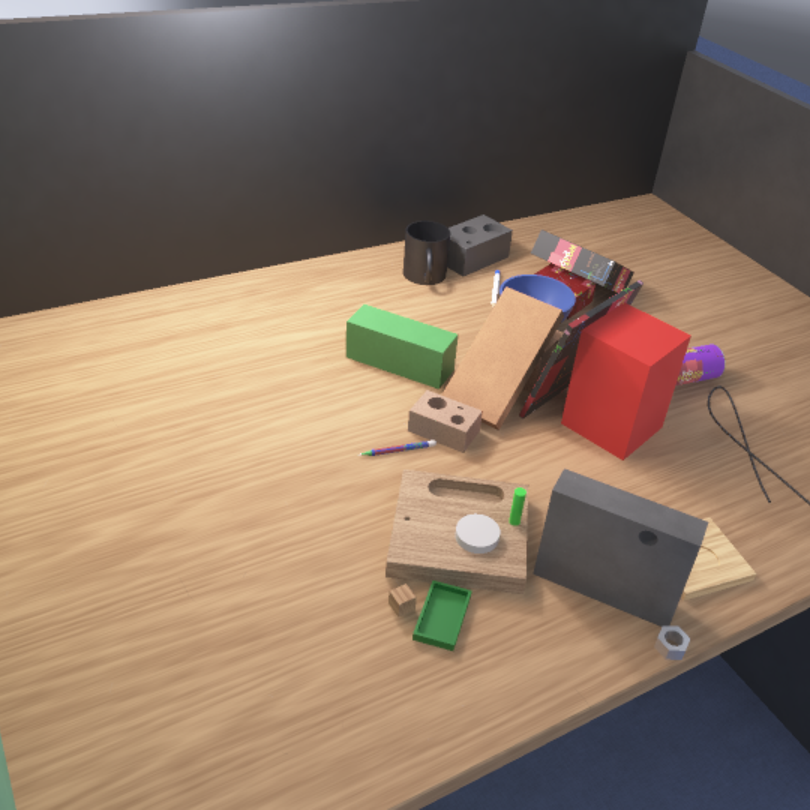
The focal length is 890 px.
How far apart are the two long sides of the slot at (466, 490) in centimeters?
3.2
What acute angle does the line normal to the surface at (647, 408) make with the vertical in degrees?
90
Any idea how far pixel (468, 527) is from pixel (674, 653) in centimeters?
26.8
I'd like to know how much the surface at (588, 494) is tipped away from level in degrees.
1
